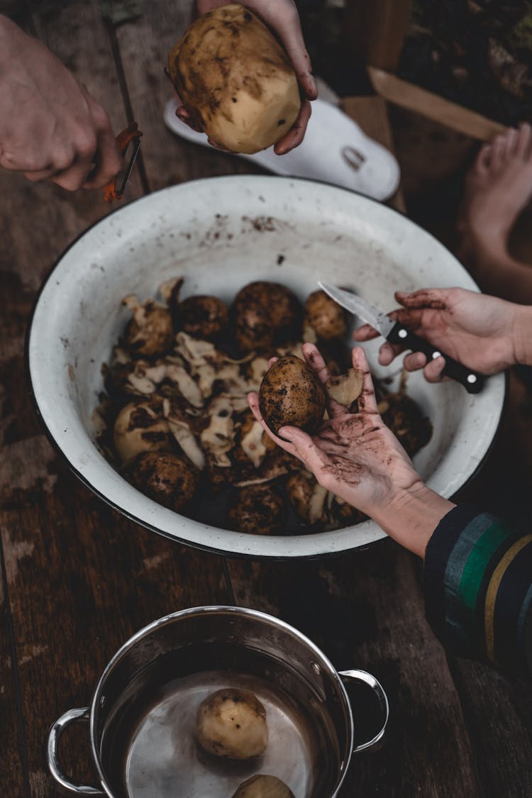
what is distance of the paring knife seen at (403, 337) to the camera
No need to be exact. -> 92 cm from the camera.
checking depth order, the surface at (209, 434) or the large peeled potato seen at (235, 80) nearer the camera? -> The large peeled potato seen at (235, 80) is closest.
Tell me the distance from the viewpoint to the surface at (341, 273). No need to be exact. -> 101 cm or so.
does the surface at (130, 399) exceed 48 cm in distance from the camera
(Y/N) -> Y
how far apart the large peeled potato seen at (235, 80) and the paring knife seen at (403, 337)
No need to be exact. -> Roughly 30 cm in a straight line.
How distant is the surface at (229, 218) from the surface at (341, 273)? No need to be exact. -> Around 14 cm, point to point.
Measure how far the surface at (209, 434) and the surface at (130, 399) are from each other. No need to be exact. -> About 9 cm apart.
